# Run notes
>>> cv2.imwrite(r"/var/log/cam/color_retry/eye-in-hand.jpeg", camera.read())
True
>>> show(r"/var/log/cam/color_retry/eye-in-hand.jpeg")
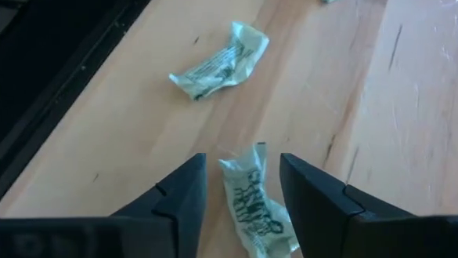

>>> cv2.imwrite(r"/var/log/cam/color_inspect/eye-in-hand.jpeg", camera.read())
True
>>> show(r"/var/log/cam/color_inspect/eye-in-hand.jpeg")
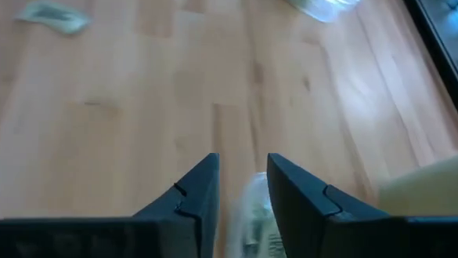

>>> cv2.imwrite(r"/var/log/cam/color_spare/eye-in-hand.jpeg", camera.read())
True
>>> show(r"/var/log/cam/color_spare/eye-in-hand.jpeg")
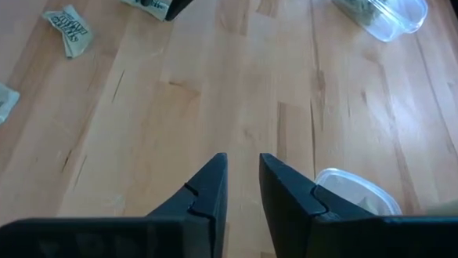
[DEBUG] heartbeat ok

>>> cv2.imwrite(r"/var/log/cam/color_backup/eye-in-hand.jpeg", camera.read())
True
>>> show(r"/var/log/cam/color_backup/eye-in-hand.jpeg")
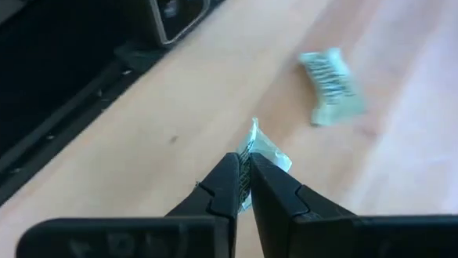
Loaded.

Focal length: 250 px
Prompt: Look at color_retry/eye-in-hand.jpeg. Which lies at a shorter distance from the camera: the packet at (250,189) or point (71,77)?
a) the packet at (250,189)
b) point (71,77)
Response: a) the packet at (250,189)

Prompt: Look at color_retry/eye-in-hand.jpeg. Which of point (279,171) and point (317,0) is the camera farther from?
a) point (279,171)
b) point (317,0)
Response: b) point (317,0)

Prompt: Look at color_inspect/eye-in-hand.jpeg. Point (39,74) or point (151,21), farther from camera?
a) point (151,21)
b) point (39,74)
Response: a) point (151,21)

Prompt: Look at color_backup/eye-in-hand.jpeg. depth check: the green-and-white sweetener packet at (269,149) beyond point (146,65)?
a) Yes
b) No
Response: b) No

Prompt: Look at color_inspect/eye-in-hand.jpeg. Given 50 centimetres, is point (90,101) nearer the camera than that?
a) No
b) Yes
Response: b) Yes

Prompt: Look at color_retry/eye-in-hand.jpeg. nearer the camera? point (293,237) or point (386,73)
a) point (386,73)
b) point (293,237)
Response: b) point (293,237)

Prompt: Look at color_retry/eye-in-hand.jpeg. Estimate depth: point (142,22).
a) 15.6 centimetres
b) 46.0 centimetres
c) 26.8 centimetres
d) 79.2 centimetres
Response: a) 15.6 centimetres

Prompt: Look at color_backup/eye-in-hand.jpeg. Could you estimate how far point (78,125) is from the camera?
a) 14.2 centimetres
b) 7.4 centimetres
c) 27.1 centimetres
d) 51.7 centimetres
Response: a) 14.2 centimetres

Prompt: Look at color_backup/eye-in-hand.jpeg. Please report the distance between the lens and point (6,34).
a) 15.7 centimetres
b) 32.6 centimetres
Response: b) 32.6 centimetres

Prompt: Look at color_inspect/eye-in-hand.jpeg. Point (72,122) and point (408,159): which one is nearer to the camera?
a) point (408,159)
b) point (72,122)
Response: b) point (72,122)

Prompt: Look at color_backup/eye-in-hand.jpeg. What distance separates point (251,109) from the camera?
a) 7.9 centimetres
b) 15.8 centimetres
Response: b) 15.8 centimetres

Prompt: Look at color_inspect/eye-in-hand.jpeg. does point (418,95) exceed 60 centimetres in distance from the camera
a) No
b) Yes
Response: a) No

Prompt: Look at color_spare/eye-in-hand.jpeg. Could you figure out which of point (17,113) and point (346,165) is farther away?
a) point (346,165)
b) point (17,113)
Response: a) point (346,165)

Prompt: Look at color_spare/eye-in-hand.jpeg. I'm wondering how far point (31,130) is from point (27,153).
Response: 1.9 centimetres

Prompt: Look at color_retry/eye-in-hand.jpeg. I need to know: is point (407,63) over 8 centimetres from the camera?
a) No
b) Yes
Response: b) Yes

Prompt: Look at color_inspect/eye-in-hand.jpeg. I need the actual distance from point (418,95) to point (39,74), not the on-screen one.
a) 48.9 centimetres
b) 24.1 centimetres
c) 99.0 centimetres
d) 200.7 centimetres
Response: a) 48.9 centimetres

